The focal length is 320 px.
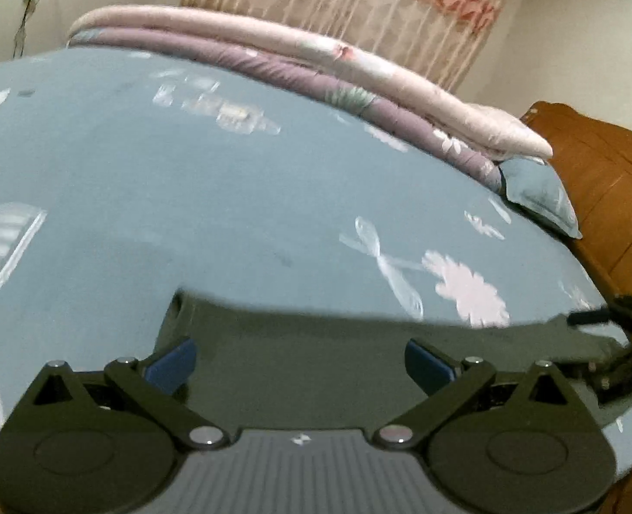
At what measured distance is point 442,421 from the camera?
6.4 cm

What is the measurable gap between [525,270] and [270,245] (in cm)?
53.1

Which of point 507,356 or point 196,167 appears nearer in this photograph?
point 507,356

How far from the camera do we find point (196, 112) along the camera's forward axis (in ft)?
1.51

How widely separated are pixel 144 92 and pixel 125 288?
457 millimetres

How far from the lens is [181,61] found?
76.3cm

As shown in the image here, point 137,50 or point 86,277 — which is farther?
point 137,50

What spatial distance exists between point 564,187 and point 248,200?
4.729 feet

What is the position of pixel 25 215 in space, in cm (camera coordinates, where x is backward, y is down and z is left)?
(-17.8, -3.6, 23.1)

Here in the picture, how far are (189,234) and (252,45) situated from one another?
2.893 feet

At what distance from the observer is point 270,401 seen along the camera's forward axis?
0.550 feet

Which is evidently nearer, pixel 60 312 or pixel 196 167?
pixel 60 312

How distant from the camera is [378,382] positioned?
20.7cm

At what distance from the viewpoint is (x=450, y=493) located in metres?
0.04

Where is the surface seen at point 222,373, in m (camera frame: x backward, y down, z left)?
(-0.169, 0.066, 0.052)

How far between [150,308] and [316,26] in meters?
2.48

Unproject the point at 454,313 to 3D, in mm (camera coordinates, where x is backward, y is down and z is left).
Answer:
(-315, 59, -146)

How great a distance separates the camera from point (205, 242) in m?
0.24

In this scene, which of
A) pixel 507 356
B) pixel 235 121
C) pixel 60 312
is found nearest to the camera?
pixel 60 312

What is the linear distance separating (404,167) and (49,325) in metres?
0.69

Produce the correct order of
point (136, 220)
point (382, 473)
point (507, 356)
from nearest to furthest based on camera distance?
point (382, 473) → point (136, 220) → point (507, 356)

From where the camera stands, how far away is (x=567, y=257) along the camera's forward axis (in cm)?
89.1

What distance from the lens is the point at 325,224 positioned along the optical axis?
340 mm
